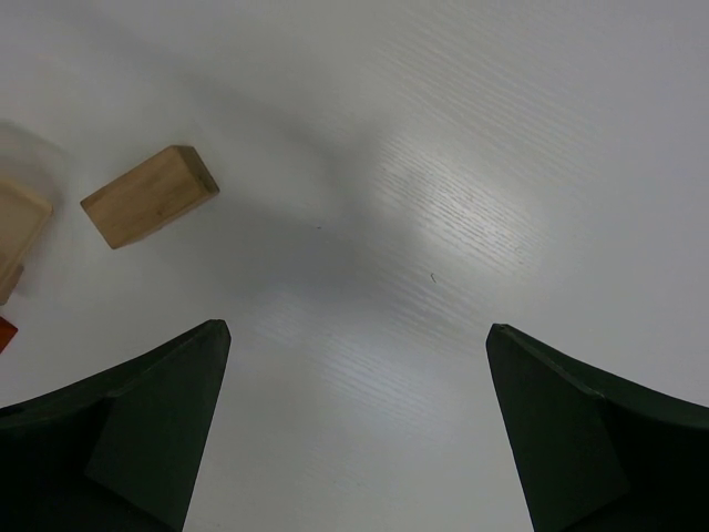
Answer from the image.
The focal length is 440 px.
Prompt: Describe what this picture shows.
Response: Two dark gripper fingers reach over a pale tabletop with a wooden block on the left, while a light wooden object and a reddish-orange piece are cut off at the left edge.

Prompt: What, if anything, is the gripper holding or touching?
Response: The gripper isn't holding anything, as its fingers are apart with only bare surface between them.

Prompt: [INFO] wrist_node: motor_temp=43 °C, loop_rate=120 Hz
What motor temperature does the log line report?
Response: 43 °C

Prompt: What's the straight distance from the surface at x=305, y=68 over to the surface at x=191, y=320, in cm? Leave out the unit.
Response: 16.2

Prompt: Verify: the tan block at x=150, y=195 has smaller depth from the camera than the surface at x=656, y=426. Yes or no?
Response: no

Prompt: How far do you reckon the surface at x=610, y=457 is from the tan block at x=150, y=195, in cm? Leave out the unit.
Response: 22.2

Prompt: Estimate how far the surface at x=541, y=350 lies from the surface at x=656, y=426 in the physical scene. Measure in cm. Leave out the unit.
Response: 4.9

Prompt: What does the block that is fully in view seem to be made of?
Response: It seems to be made of wood.

